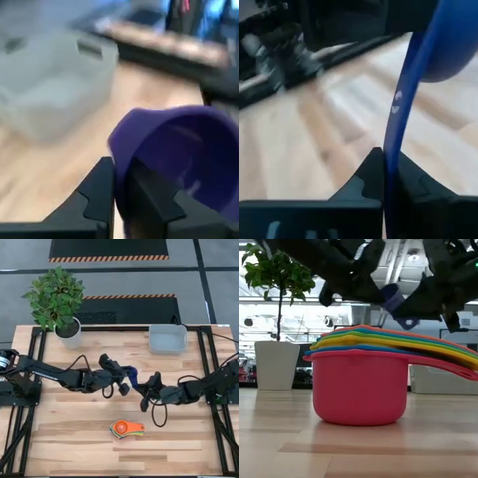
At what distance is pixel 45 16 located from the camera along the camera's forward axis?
297.8 cm

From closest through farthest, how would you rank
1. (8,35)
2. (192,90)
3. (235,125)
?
(235,125), (192,90), (8,35)

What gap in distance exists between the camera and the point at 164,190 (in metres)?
0.076

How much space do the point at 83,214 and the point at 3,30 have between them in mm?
3017

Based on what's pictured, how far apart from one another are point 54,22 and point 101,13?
0.566 metres

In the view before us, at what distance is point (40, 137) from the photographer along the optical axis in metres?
0.369

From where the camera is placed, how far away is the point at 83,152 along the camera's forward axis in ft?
1.192

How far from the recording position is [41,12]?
3064mm

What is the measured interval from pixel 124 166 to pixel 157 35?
23.06 inches

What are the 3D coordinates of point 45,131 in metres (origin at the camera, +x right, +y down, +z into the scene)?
(-0.101, 0.017, 0.359)

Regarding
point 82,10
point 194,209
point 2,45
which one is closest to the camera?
point 194,209

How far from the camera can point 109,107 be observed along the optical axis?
442 millimetres

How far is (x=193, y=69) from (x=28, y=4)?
3324 mm

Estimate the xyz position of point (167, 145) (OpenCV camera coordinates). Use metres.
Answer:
(0.020, 0.011, 0.118)

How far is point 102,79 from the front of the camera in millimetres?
389

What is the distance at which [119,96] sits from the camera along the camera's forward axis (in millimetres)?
466

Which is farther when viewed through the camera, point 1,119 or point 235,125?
point 1,119

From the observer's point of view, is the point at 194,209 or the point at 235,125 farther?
the point at 235,125

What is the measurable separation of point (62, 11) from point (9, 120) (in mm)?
3074

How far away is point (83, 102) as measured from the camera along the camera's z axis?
14.73 inches

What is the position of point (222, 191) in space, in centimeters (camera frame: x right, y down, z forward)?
(4.2, 3.0, 11.5)

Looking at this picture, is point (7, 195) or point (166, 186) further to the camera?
point (7, 195)
